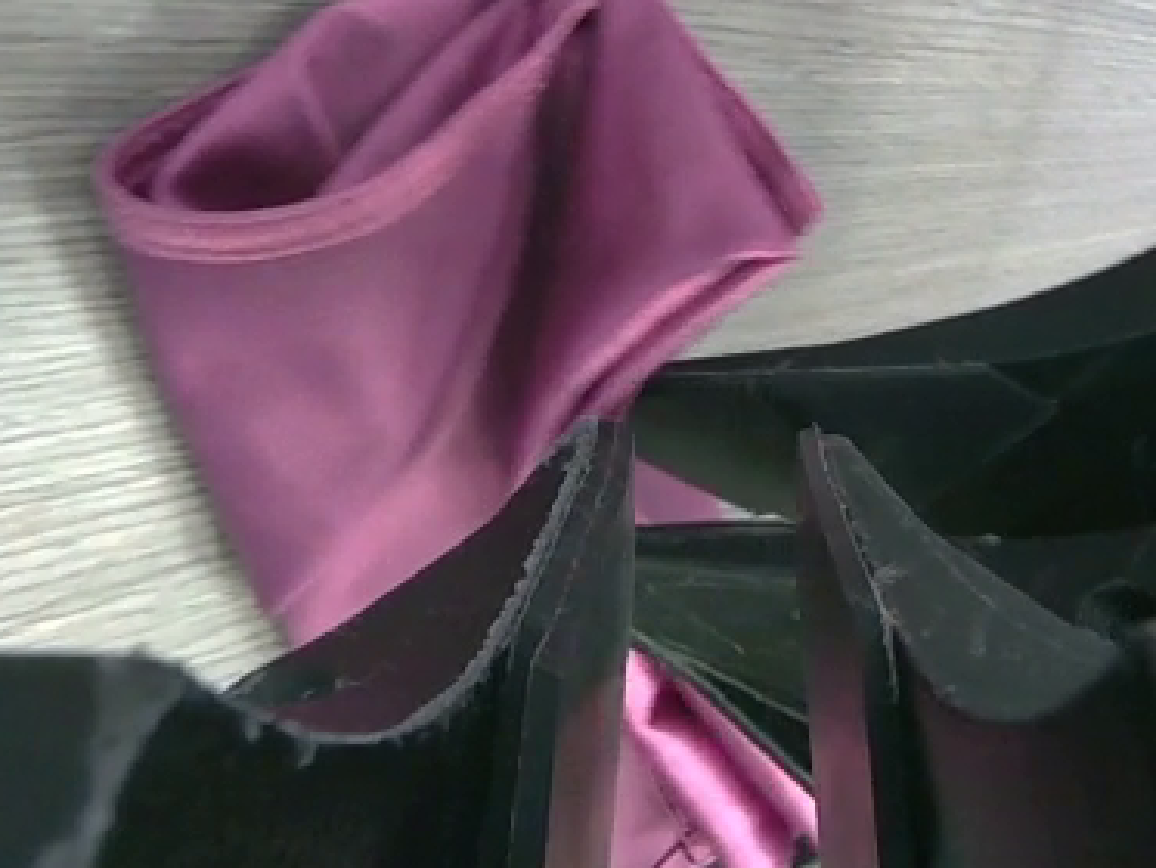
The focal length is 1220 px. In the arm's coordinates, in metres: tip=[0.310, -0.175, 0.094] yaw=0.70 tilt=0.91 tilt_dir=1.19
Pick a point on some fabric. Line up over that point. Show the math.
Fabric: at (419, 240)
Going straight down, the gripper lands at: (410, 286)
Offset right in the picture: about 0.003 m
Offset up in the picture: about 0.007 m
Picture right, in the arm's axes = (cos(yaw), sin(yaw)) = (cos(0.70), sin(0.70)) = (0.765, 0.644)
Picture up, in the arm's axes = (-sin(yaw), cos(yaw)) = (-0.644, 0.765)
Move = offset right * picture right + offset up * picture up = 0.003 * (0.765, 0.644) + 0.007 * (-0.644, 0.765) = (-0.002, 0.007) m
New position = tip + move = (0.310, -0.175) + (-0.002, 0.007) = (0.308, -0.168) m
Length of the move = sqrt((-0.002)^2 + 0.007^2) = 0.007 m
Lined up already (within 0.02 m)? 0.007 < 0.02, so yes
